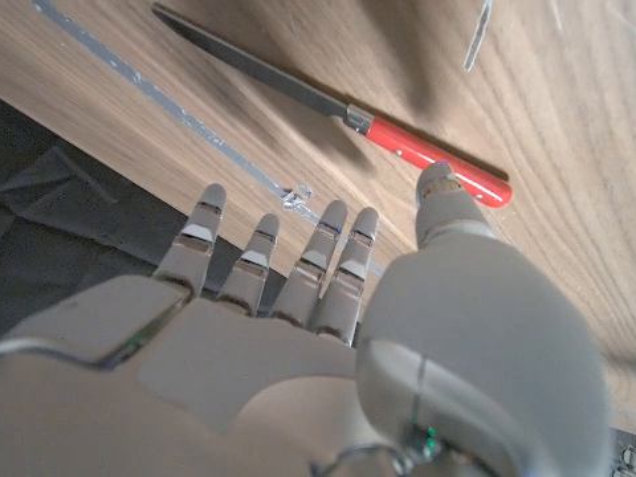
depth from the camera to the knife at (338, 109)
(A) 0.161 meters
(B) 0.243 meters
A
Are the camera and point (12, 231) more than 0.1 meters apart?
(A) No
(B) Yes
B
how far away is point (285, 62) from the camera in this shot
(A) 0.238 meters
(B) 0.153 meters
B
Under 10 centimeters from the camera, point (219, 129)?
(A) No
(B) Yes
A
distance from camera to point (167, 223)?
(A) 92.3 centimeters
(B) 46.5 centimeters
B
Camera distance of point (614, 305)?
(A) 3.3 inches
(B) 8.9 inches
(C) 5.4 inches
B
